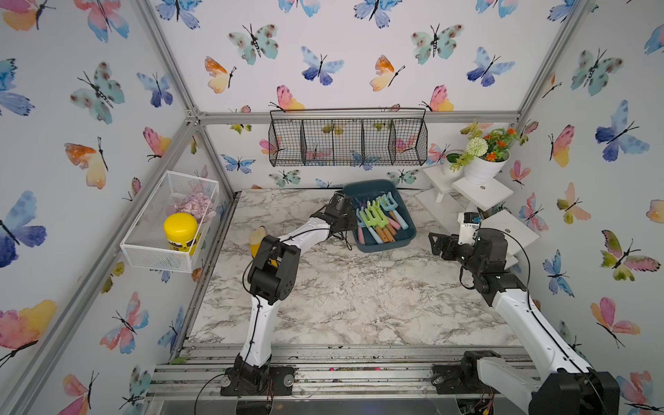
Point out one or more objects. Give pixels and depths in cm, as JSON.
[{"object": "small white pot", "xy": [449, 157], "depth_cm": 104.2}, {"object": "yellow lidded jar", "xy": [181, 228], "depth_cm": 64.5}, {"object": "artificial flowers", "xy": [495, 146], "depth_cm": 84.3}, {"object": "white flower pot", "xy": [481, 171], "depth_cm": 89.4}, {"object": "pink items bag", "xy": [200, 205], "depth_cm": 70.5}]
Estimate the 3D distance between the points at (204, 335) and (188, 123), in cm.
72.0
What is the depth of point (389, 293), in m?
0.928
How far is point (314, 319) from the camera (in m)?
0.874
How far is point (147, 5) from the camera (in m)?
0.709
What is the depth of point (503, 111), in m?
0.947
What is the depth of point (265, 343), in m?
0.639
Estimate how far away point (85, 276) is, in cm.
53.4
